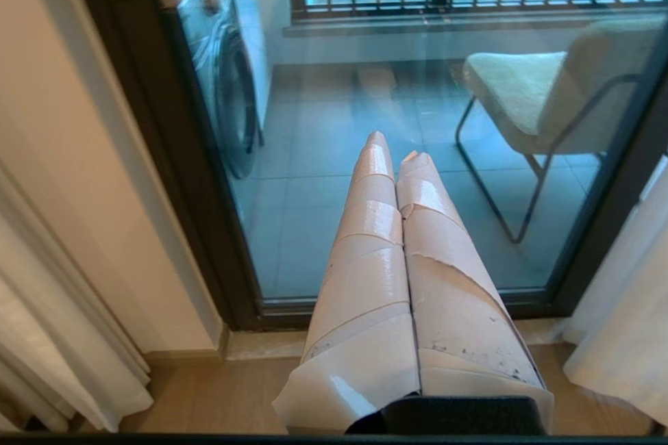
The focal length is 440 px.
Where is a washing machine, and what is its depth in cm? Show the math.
Pixel: (205, 2)
Edge pixels: (194, 69), (248, 56)
Size in pixels = √((248 - 194)² + (69 - 56)²) = 56 px
Actual size ≈ 9.9 cm
Depth = focal length × actual size / size in pixels = 440 × 9.9 / 56 = 77.8 cm
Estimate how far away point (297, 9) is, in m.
0.73
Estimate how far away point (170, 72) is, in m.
0.74
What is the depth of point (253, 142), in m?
0.92
